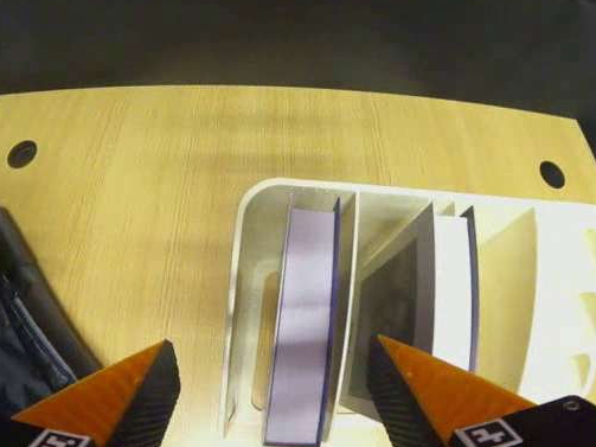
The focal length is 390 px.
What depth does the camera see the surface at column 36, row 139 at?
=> approximately 49.2 cm
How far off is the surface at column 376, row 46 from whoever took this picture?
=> approximately 42.9 cm
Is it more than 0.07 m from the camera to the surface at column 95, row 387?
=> yes
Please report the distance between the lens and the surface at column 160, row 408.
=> approximately 11.8 cm
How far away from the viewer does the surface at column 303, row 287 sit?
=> approximately 21.7 cm
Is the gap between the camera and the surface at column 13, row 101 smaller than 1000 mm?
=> yes
